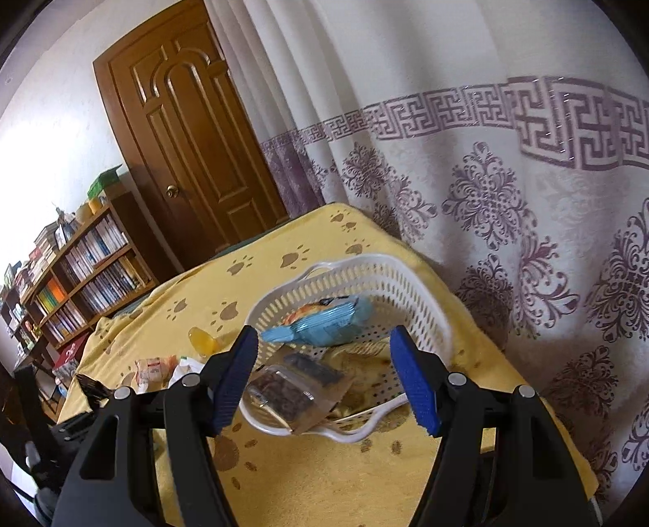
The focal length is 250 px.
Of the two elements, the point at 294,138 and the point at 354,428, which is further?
the point at 294,138

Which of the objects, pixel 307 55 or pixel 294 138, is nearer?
pixel 307 55

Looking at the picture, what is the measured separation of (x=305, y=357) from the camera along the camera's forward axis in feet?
0.609

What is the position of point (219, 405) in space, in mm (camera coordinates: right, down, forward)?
(-35, 47, 70)

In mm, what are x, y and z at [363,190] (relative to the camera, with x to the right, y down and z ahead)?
(91, -169, 569)

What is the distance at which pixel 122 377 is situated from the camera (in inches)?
12.95

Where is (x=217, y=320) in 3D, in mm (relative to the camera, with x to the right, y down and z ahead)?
(-177, 94, 384)

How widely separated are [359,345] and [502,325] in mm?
296

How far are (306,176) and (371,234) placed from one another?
0.652 meters

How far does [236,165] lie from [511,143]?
1328 mm

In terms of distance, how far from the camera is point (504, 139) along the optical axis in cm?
19.3

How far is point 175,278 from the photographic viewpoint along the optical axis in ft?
1.834

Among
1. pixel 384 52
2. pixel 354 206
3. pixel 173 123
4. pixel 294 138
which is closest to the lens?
pixel 384 52

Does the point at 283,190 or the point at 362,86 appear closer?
the point at 362,86

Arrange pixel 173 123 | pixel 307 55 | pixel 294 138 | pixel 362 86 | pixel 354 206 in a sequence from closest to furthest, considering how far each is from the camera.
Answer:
pixel 362 86 < pixel 307 55 < pixel 354 206 < pixel 294 138 < pixel 173 123

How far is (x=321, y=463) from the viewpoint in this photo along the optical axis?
0.543ft

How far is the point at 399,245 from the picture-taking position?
1.215 feet

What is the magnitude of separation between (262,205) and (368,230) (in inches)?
42.13

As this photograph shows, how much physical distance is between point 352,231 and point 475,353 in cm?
32.2

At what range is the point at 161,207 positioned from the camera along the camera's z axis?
1.236 metres

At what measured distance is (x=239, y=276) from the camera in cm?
47.6

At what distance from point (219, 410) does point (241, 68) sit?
1.137 meters

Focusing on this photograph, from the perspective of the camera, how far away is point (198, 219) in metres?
1.330
